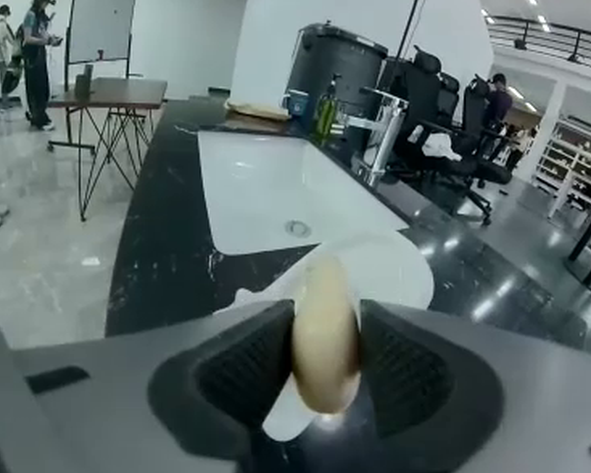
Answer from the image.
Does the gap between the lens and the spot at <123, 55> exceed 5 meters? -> No
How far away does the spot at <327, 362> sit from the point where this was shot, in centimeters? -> 10.1 centimeters from the camera.
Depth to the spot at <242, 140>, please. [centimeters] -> 55.2 centimeters from the camera.
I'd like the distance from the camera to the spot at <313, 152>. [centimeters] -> Its depth is about 62.5 centimeters.
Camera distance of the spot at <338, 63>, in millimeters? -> About 1270 millimeters.
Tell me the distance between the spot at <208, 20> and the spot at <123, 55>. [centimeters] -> Roughly 186.2 centimeters.
